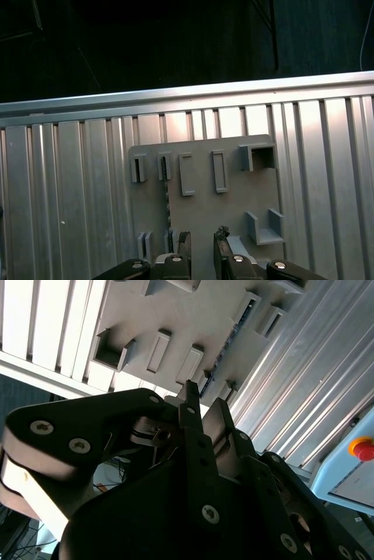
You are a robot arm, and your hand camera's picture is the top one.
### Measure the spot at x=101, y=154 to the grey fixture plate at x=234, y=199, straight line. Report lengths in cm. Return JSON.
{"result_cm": 20.2}

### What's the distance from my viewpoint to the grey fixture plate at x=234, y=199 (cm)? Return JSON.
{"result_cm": 33.1}

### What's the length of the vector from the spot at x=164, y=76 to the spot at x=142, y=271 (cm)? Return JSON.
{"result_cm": 116.7}

